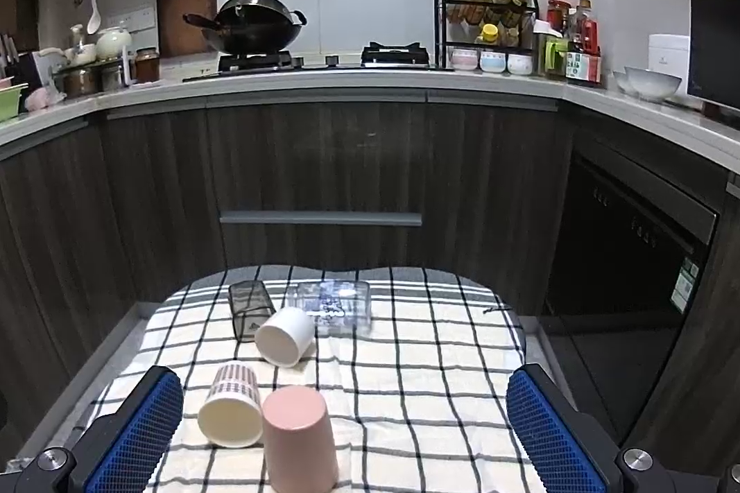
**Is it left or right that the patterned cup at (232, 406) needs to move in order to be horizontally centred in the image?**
right

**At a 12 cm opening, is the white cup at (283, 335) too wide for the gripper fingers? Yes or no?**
no

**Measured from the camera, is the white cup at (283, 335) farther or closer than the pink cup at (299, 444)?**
farther

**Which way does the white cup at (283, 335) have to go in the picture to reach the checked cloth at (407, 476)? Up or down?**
down

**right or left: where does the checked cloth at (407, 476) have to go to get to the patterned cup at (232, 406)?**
left

